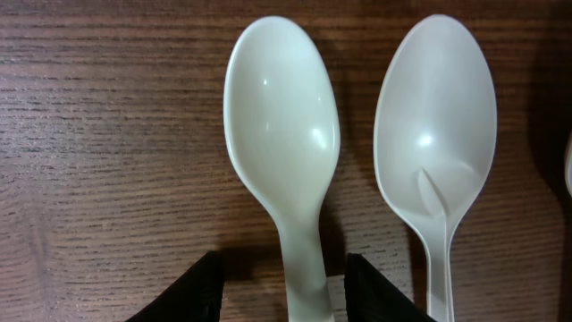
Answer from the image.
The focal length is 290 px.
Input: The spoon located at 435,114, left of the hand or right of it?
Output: Right, I think.
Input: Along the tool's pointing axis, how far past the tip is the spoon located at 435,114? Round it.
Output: About 1 centimetre along the axis.
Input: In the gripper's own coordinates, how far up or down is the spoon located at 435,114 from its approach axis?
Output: You'd move 4.8 cm up.
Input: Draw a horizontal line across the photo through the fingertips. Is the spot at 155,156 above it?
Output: Yes.
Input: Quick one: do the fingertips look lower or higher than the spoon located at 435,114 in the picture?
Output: In the picture, the fingertips appear lower than the spoon located at 435,114.
